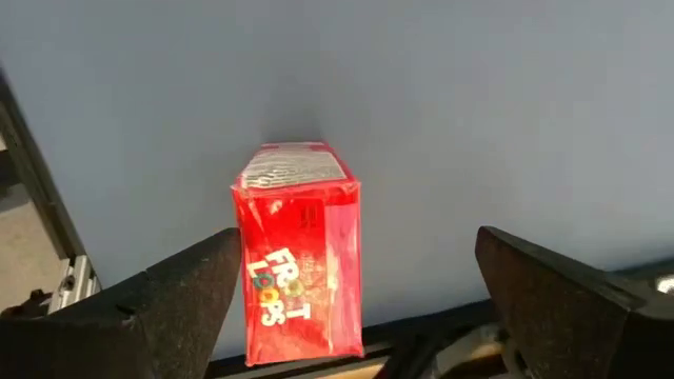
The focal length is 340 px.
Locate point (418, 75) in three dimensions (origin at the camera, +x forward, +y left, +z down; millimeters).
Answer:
(224, -56, -73)

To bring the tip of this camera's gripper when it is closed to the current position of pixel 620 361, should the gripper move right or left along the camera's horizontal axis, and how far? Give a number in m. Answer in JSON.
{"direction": "right", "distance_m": 0.040}

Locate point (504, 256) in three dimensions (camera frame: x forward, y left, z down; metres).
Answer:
(0.091, -0.046, 0.019)

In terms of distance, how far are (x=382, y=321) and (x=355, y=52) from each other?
204 mm

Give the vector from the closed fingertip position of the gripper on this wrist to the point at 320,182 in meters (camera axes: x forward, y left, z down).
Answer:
(0.008, 0.015, -0.020)

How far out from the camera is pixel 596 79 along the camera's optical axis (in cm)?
23.0

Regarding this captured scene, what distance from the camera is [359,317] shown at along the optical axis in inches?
5.13

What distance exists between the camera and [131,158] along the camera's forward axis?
23.0 centimetres

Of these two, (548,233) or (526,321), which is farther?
(548,233)

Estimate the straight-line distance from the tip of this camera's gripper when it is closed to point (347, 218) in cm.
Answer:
1.3

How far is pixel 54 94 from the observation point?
217 mm

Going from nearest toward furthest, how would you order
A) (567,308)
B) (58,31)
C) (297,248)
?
(567,308) → (297,248) → (58,31)

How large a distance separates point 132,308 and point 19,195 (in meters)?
0.25

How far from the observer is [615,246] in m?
0.27

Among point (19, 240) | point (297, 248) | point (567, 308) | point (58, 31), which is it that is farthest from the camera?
point (19, 240)

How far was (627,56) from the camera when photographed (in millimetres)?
227

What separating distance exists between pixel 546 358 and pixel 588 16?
0.778 feet

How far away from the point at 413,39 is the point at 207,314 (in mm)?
202

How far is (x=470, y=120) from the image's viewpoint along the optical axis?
234mm

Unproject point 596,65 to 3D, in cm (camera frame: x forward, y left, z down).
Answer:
(22.8, -17.8, -8.1)

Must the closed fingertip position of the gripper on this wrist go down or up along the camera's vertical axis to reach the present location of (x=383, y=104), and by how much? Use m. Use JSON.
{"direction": "up", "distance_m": 0.073}

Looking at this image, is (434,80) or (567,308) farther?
(434,80)

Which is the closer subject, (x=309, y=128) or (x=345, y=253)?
(x=345, y=253)

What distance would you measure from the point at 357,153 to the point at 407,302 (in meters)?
0.13

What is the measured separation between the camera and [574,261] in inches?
3.11

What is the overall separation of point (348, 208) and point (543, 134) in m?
0.19

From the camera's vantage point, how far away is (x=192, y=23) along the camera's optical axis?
0.21 m
